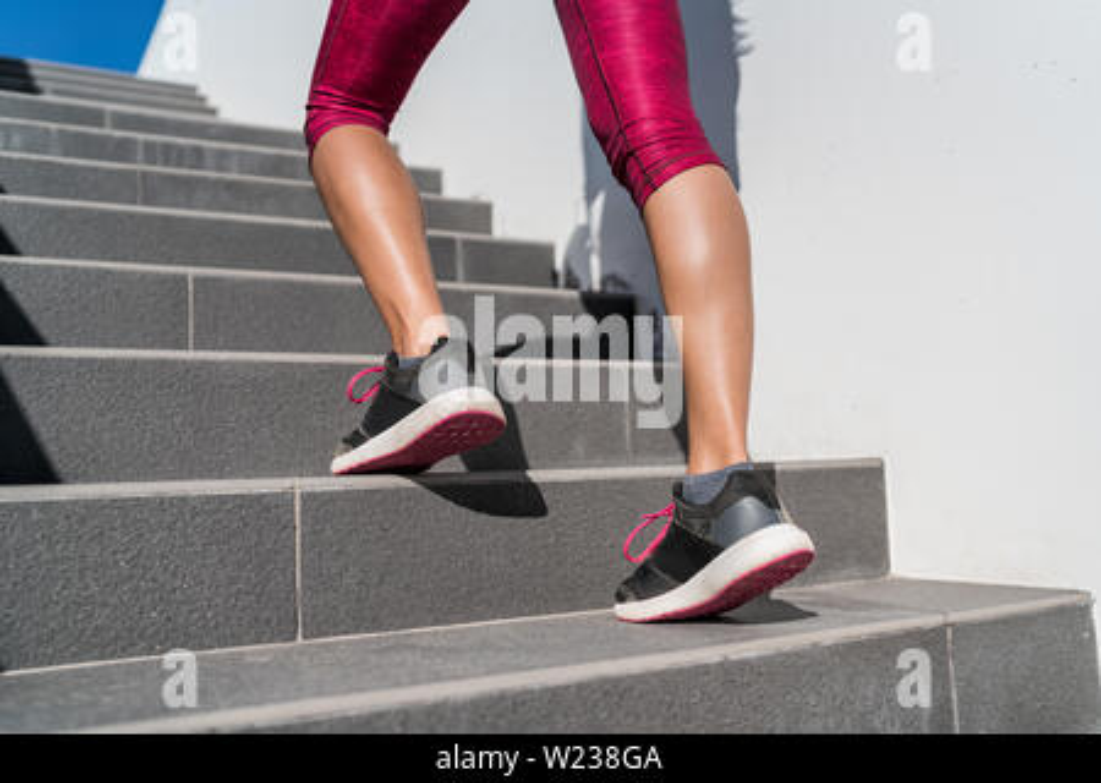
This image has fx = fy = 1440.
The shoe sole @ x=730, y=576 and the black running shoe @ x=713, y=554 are 0.04 m apart.
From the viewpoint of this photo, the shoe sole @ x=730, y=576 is 1.58 m away.
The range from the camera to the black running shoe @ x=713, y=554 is 1.61 m.
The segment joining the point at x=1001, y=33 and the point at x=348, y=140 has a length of 0.92 m.
